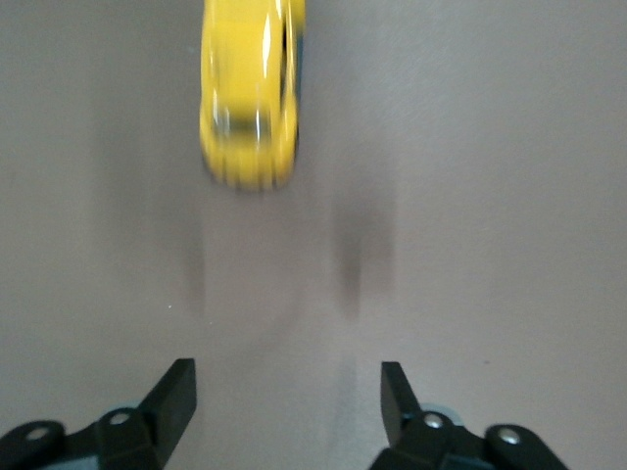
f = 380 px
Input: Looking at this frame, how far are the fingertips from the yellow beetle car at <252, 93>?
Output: about 12 cm
